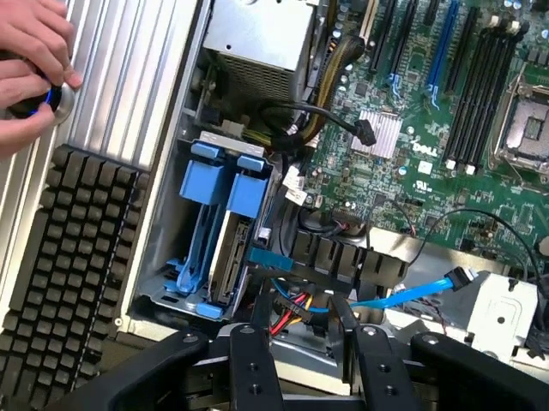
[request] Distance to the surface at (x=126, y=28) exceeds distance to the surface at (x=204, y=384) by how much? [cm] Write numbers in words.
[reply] twenty-nine centimetres
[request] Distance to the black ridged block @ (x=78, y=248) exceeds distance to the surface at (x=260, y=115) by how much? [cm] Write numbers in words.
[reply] five centimetres
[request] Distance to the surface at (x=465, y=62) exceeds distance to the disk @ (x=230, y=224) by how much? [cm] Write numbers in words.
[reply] eleven centimetres
